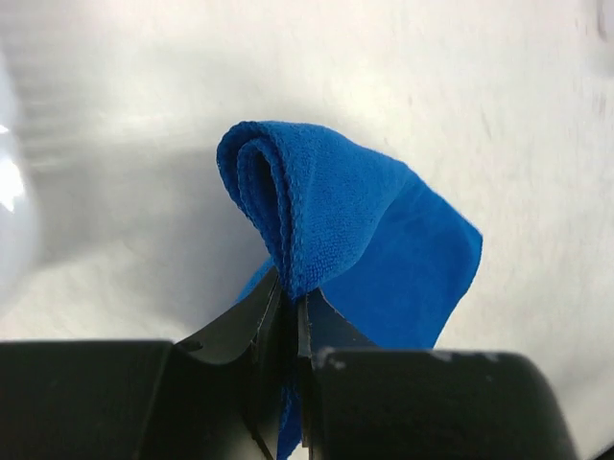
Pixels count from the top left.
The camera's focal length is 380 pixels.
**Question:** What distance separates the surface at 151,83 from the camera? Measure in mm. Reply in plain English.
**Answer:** I'd estimate 224 mm.

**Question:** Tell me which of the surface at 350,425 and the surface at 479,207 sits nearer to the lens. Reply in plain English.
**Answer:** The surface at 350,425 is closest.

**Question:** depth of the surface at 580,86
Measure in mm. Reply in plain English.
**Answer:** Depth: 376 mm.

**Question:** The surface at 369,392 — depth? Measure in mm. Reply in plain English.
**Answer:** Its depth is about 31 mm.

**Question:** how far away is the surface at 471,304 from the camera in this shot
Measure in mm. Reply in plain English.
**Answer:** Roughly 360 mm.

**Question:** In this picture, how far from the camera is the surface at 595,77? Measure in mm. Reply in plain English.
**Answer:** Close to 383 mm.

